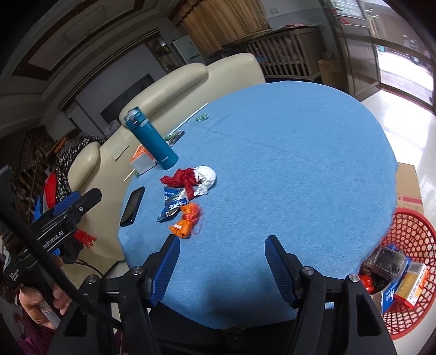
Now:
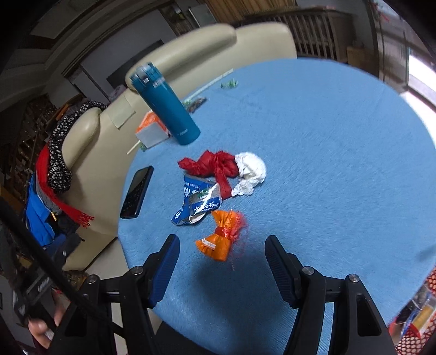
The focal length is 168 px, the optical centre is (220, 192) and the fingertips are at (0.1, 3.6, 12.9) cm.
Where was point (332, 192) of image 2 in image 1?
[263, 182]
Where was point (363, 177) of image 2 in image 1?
[290, 166]
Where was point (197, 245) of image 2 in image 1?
[170, 228]
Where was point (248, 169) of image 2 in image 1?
[201, 176]
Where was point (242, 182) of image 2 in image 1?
[199, 186]
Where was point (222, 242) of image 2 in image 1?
[184, 222]
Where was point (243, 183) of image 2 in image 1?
[200, 186]
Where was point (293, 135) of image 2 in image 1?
[240, 149]
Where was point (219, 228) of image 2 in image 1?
[184, 215]
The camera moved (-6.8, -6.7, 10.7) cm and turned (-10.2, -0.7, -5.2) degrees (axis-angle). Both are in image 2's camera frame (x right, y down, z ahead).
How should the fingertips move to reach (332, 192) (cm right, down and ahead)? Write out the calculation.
Same point in image 1: (263, 182)
Lens distortion: too large to triangulate
Depth ≈ 19.7 cm
Right of the camera ≈ 15.7 cm
Down from the camera ≈ 0.0 cm
Offset = (right, down, depth) - fingertips = (15.7, 0.0, 19.7) - (0.1, 3.6, 12.9) = (15.6, -3.6, 6.8) cm
Is that point where the fingertips would close? no
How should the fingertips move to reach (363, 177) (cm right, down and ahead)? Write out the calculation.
Same point in image 1: (290, 166)
Lens distortion: too large to triangulate
Depth ≈ 18.3 cm
Right of the camera ≈ 21.5 cm
Down from the camera ≈ -2.3 cm
Offset = (right, down, depth) - fingertips = (21.5, -2.3, 18.3) - (0.1, 3.6, 12.9) = (21.4, -5.9, 5.4) cm
Is that point where the fingertips would close? no
